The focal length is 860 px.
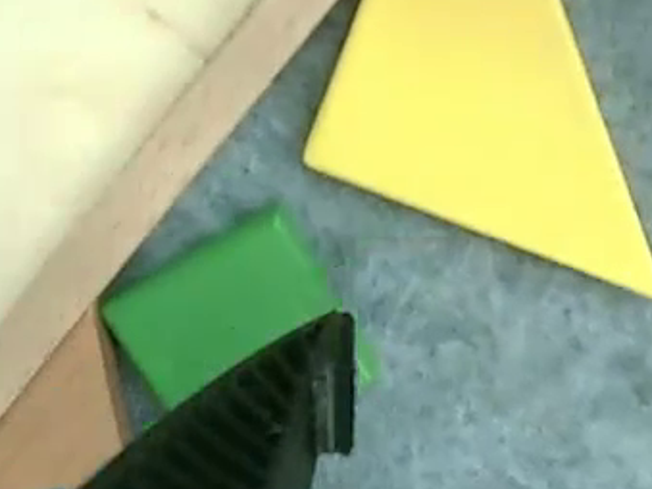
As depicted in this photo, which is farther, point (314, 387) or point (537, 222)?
point (537, 222)

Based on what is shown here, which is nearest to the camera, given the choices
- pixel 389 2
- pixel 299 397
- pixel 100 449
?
pixel 299 397

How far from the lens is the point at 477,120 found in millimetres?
142

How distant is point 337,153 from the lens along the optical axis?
0.144 meters

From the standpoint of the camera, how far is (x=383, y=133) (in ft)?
0.470

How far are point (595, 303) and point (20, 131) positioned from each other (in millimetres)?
106

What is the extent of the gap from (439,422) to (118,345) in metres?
0.061

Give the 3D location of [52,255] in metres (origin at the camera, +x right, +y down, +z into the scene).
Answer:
(-0.045, 0.001, 0.149)

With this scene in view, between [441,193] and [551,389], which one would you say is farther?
[551,389]

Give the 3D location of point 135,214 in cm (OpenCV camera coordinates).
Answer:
(-3.1, -0.5, 14.6)

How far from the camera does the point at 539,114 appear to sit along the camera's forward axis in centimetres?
14.1

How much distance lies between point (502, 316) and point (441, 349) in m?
0.013

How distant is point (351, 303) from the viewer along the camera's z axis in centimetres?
16.1

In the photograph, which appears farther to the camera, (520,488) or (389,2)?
(520,488)

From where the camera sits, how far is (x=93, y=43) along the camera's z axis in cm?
14.4

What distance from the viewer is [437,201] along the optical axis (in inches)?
5.76

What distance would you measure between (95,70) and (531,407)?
0.330 ft

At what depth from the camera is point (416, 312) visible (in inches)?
6.37

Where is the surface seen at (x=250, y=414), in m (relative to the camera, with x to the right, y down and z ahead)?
(-0.009, 0.020, 0.104)

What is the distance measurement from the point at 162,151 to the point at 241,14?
0.026 m

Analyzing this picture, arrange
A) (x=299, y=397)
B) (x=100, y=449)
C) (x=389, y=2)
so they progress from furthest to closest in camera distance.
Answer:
(x=100, y=449) > (x=389, y=2) > (x=299, y=397)

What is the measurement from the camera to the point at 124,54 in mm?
145
